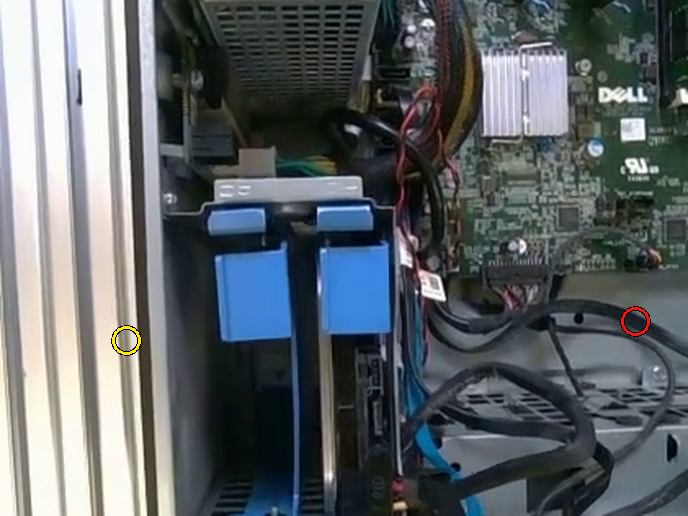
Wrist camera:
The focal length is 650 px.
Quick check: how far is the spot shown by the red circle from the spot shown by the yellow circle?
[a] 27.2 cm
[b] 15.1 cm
a
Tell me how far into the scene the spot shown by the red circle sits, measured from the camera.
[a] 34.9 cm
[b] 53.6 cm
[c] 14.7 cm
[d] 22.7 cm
a
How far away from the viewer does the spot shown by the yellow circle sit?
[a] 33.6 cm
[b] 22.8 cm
a
